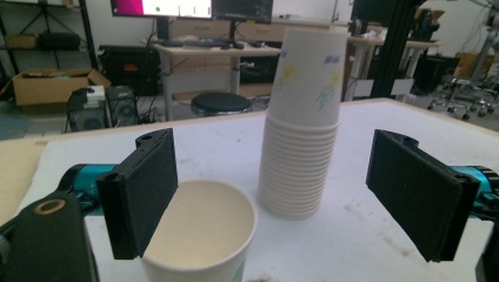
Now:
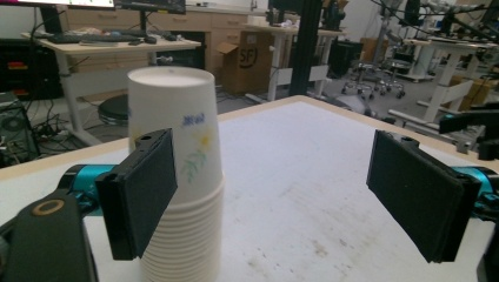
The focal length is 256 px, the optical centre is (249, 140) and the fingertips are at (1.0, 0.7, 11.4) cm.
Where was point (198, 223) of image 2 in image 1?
[318, 148]
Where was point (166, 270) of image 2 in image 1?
[284, 186]
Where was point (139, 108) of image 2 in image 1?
[292, 51]
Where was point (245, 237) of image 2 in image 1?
[340, 190]
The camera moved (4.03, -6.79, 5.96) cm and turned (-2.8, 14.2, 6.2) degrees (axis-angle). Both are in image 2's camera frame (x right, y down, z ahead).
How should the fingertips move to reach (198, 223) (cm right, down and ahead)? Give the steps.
Same point in image 1: (318, 148)
Lens distortion: small
With the camera's turn undone = (318, 148) rotated by (2.8, -14.2, -6.2) degrees = (253, 132)
Shift in y = 132 − 223 = -91 px
Pixels from centre = 132 − 140 = -8 px
Depth = (focal length × move down − pixels from centre × move ahead) / shift = (256 × (-6.79) − (-8) × 5.96) / (-91) = (-1738.24 − (-47.68)) / (-91) = -1690.56 / (-91) = 18.6 cm
Right of the camera = (x − centre x) × depth / focal length = (198 − 249) × 18.6 / 256 = -3.7 cm
Down from the camera = (y − centre y) × depth / focal length = (223 − 140) × 18.6 / 256 = 6.0 cm
From the fingertips = (right, down, depth) − fingertips = (-3.7, 6.0, 18.6) − (1.0, 0.7, 11.4) = (-4.7, 5.3, 7.2) cm
Between the fingers? no
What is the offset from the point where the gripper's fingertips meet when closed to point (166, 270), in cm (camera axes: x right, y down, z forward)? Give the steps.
Same point in image 1: (284, 186)
Lens distortion: small
With the camera's turn undone = (284, 186) rotated by (2.8, -14.2, -6.2) degrees = (224, 172)
Shift in y = 172 − 270 = -98 px
Pixels from centre = 172 − 140 = 32 px
Depth = (focal length × move down − pixels from centre × move ahead) / shift = (256 × (-6.79) − 32 × 5.96) / (-98) = (-1738.24 − 190.72) / (-98) = -1928.96 / (-98) = 19.7 cm
Right of the camera = (x − centre x) × depth / focal length = (166 − 249) × 19.7 / 256 = -6.4 cm
Down from the camera = (y − centre y) × depth / focal length = (270 − 140) × 19.7 / 256 = 10.0 cm
From the fingertips = (right, down, depth) − fingertips = (-6.4, 10.0, 19.7) − (1.0, 0.7, 11.4) = (-7.4, 9.3, 8.3) cm
Between the fingers? no
